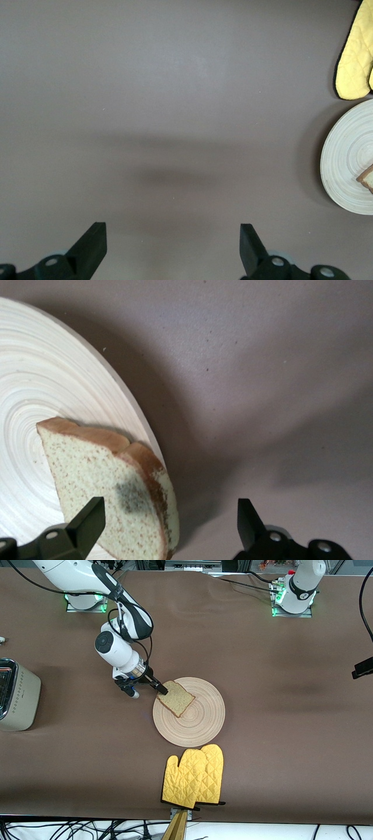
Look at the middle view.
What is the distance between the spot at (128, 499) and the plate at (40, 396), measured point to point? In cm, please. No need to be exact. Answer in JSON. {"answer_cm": 13}
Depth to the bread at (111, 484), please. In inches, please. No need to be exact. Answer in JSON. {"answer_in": 6}
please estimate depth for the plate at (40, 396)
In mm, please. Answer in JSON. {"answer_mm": 204}
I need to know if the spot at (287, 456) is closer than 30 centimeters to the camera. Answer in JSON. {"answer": true}
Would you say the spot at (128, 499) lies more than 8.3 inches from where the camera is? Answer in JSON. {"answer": false}
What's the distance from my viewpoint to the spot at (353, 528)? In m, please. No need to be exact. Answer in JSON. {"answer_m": 0.15}
